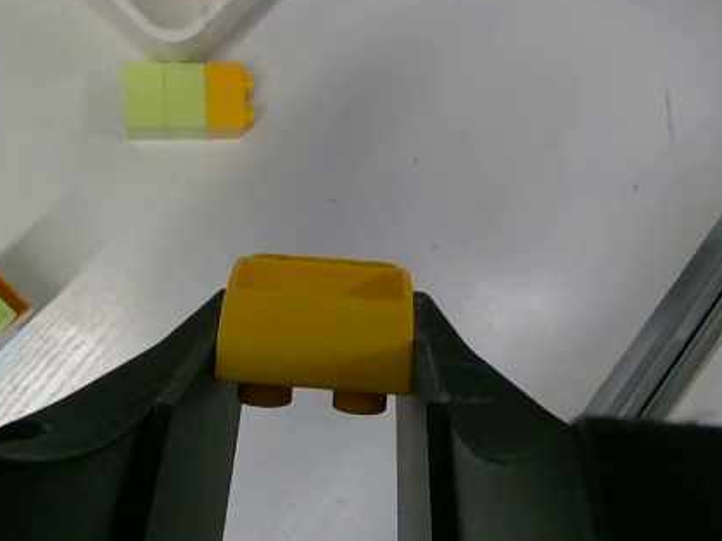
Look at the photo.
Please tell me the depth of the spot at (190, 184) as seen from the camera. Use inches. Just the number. 13.7
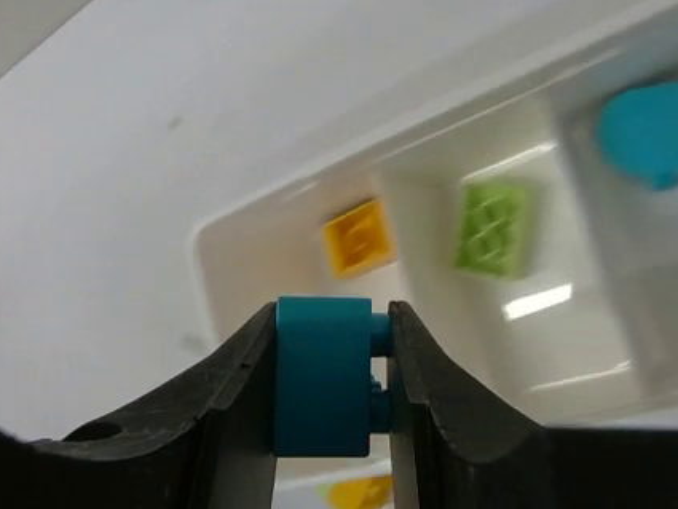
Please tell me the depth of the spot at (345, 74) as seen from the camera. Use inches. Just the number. 15.4
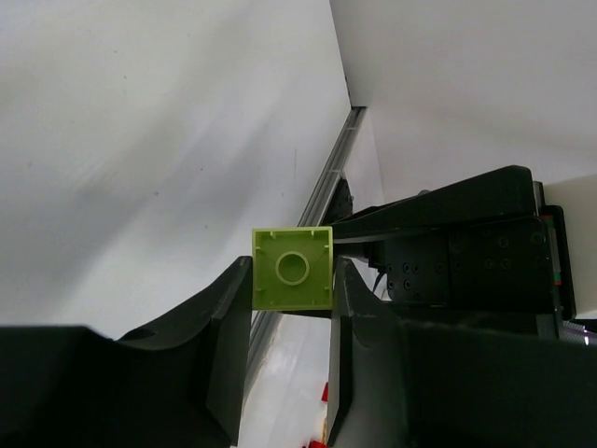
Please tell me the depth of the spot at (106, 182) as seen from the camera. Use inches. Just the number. 9.0
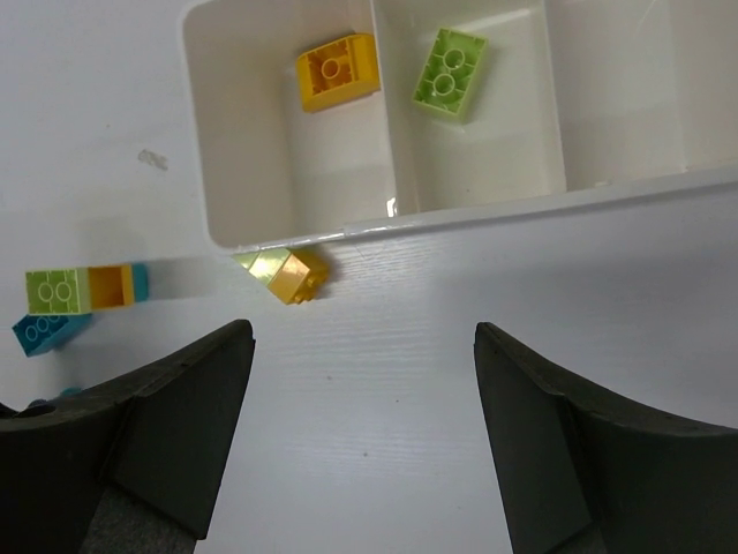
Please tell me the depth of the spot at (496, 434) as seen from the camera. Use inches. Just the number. 4.8
